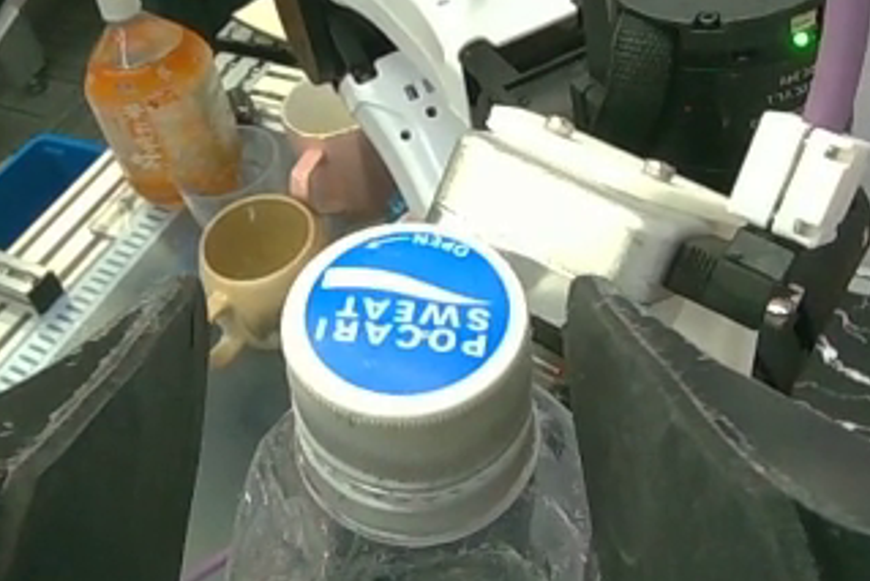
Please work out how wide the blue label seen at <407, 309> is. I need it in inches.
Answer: roughly 0.9 in
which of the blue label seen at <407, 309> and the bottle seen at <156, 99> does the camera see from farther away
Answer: the bottle
